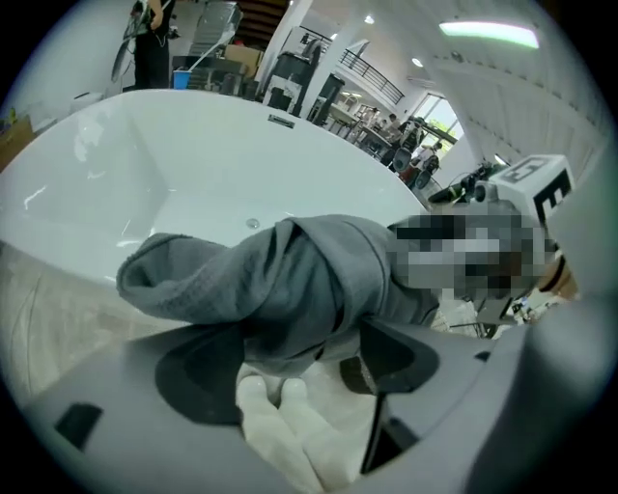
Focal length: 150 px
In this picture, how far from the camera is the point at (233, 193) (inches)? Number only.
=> 24.5
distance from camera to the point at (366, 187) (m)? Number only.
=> 0.760
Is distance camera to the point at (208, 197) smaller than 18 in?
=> Nope.
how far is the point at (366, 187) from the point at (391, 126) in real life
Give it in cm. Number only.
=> 444.1
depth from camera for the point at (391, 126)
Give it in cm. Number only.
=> 312.9
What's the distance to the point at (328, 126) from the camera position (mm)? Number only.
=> 2340
